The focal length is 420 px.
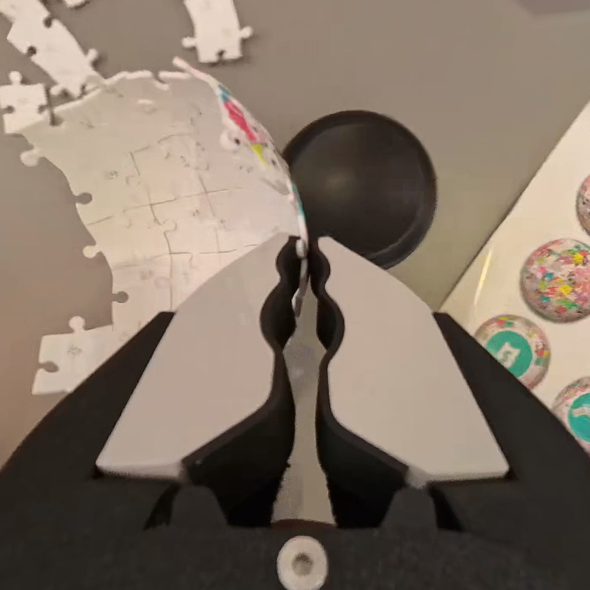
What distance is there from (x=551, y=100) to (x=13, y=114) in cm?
30.4

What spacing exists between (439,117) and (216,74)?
12.8cm

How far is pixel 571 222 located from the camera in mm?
221

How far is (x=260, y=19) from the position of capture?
0.748 ft

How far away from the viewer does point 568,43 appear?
0.704ft

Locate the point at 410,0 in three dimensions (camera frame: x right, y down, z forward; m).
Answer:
(0.064, -0.164, 0.220)

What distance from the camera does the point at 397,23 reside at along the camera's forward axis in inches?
8.73

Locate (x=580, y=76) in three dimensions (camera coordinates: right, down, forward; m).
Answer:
(0.155, -0.120, 0.215)

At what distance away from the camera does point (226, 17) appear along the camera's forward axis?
0.742ft

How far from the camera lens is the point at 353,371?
0.08 m

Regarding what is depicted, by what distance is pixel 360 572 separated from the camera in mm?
50

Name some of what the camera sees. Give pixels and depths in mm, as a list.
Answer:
- grey bench (375,4): 222 mm
- round black plastic stand (364,182): 218 mm
- partly built puzzle ball (181,188): 170 mm

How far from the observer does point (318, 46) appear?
0.23 meters
